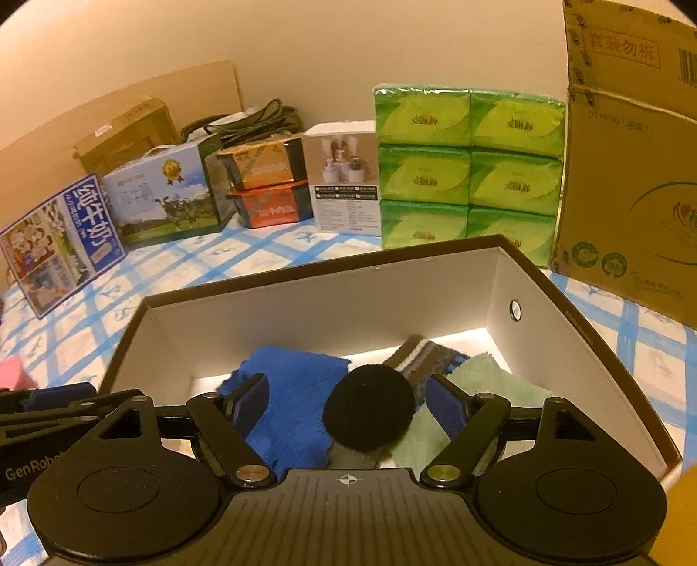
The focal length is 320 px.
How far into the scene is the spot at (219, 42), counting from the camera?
118.3 centimetres

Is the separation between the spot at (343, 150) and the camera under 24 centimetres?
nope

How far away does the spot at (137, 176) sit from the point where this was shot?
56.4 centimetres

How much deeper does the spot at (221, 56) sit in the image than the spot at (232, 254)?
67.4 centimetres

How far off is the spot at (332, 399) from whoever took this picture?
25.0 centimetres

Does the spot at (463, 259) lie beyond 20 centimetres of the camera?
yep

